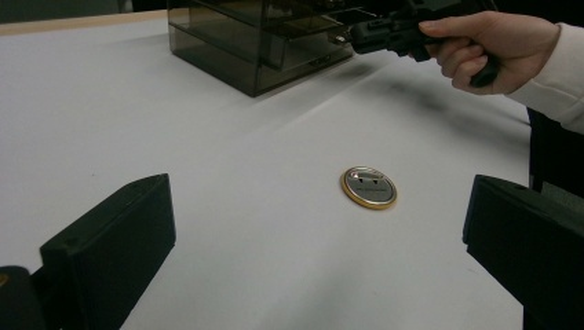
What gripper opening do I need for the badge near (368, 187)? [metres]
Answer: 0.042 metres wide.
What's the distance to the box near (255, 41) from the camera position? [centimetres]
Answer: Its depth is about 27.5 centimetres.
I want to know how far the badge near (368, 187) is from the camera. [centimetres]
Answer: Somewhere near 23.0 centimetres.
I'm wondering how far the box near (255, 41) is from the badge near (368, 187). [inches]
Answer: 6.6 inches or so.
